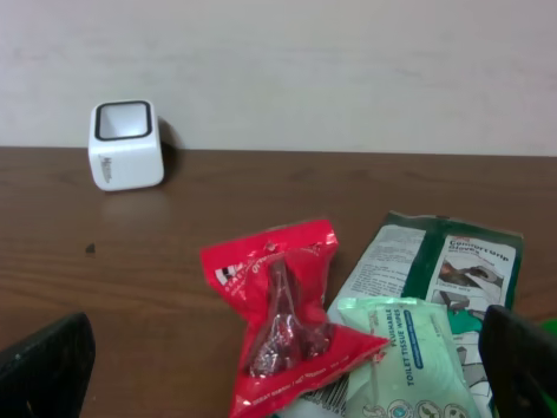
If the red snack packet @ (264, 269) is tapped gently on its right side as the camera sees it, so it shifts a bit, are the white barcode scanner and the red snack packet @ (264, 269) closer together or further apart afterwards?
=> closer together
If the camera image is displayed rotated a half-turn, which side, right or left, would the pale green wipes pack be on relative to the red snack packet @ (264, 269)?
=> left
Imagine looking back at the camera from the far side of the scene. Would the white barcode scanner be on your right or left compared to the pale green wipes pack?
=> right
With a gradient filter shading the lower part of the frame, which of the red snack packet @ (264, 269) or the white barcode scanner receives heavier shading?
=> the red snack packet
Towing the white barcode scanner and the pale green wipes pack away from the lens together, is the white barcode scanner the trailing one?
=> no
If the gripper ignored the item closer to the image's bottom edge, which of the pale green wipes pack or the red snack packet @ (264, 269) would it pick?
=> the red snack packet
